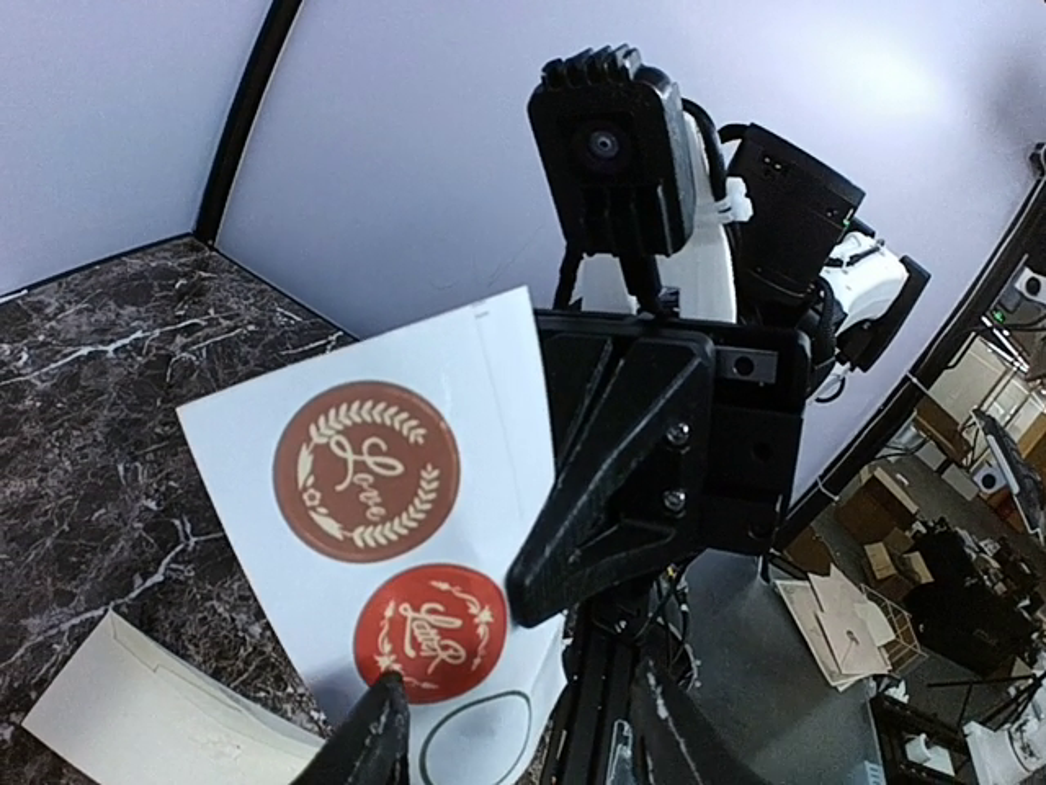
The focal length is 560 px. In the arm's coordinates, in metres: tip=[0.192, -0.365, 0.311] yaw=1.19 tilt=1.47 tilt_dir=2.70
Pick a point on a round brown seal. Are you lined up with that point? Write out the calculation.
Round brown seal: pixel (365, 473)
Going straight down, the gripper lands at: (464, 741)
Gap right in the picture ~ -0.040 m
Gap up in the picture ~ 0.017 m
Picture right, in the arm's axes = (cos(yaw), sin(yaw)) = (cos(1.19), sin(1.19)) = (0.372, 0.928)
Picture up, in the arm's axes = (-sin(yaw), cos(yaw)) = (-0.928, 0.372)
Move = gap right * picture right + gap up * picture up = -0.040 * (0.372, 0.928) + 0.017 * (-0.928, 0.372) = (-0.031, -0.031) m
Target = tip + move = (0.192, -0.365) + (-0.031, -0.031) = (0.161, -0.396) m
Distance to move = sqrt((-0.031)**2 + (-0.031)**2) = 0.044 m
Lined up (within 0.02 m)? 0.044 >= 0.02, so no
